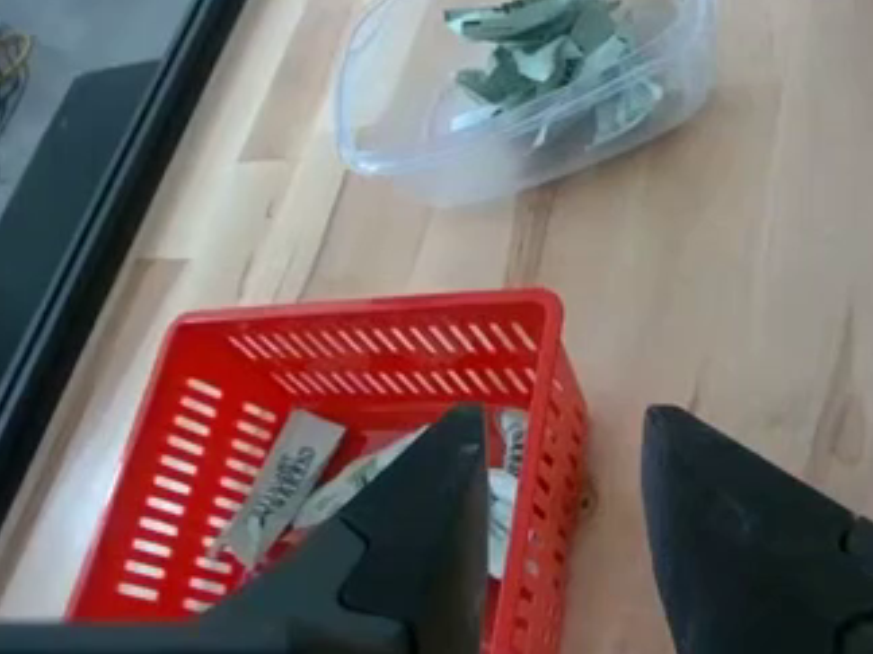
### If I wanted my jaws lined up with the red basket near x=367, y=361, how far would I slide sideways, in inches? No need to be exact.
2 in left

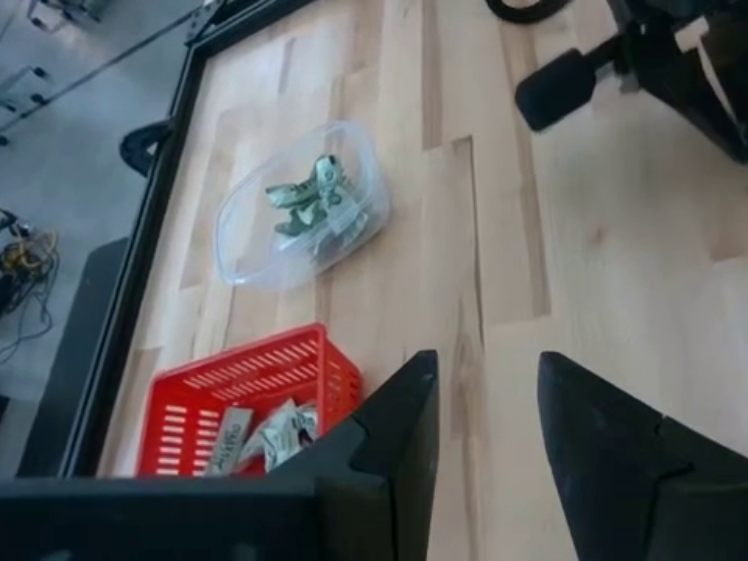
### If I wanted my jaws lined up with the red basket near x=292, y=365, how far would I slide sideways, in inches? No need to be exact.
4 in left

